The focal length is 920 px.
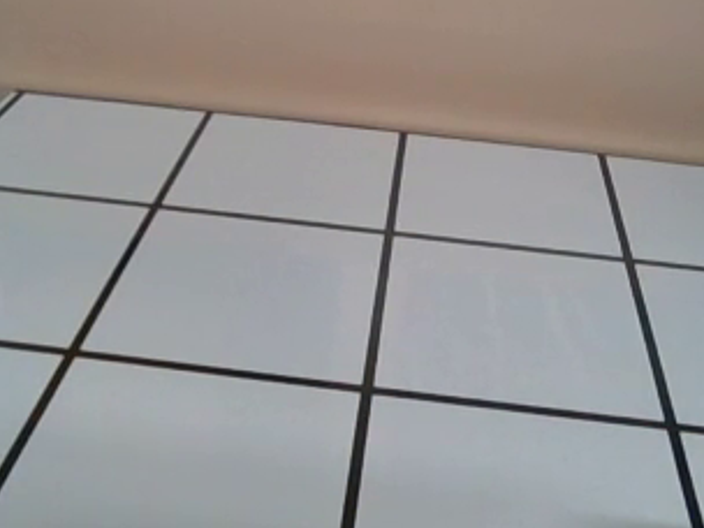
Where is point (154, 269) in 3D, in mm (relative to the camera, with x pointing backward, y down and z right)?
(-350, 2, -75)

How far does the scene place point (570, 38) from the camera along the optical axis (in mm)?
474

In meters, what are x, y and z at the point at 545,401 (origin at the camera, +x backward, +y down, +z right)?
(-0.301, 0.045, 0.064)

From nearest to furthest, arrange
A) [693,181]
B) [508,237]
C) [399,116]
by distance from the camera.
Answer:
1. [508,237]
2. [693,181]
3. [399,116]

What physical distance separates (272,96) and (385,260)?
0.18 meters

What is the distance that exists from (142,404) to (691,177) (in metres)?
0.29

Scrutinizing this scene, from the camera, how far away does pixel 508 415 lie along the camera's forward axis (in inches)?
11.59

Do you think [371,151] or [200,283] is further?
[371,151]

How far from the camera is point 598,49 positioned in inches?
18.72

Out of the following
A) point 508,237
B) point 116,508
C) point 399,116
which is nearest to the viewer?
point 116,508

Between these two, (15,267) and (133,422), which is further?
(15,267)

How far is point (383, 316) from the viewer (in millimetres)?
335

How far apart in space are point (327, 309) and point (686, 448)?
132 millimetres

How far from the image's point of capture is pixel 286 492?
0.857 ft

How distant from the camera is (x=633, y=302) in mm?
353

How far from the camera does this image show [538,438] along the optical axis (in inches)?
11.29

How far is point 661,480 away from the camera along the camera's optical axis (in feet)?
0.90

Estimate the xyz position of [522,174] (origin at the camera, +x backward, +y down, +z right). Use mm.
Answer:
(-437, -42, 81)

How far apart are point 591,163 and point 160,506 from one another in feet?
0.94

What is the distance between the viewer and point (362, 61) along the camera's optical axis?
1.620 feet

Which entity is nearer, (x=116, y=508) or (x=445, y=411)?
(x=116, y=508)

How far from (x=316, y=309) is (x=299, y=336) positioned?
1.7 cm

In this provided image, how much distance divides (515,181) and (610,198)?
0.04m
